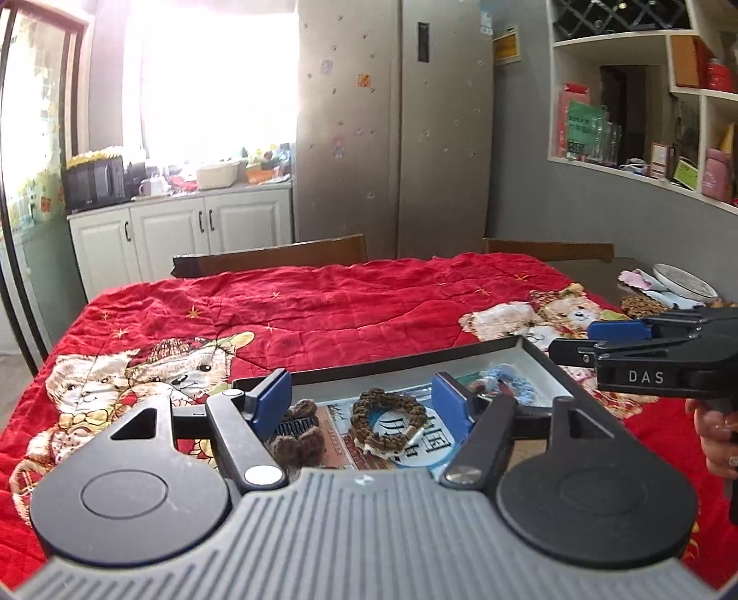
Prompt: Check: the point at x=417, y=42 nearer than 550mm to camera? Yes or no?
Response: No.

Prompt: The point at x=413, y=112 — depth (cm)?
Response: About 132.3cm from the camera.

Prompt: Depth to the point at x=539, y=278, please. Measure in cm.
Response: 61.6cm.

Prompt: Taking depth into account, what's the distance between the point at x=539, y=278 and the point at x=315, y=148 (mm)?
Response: roughly 1038mm

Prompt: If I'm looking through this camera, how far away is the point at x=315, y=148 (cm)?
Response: It's about 130.1cm away.

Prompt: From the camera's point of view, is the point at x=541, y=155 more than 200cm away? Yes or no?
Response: No.

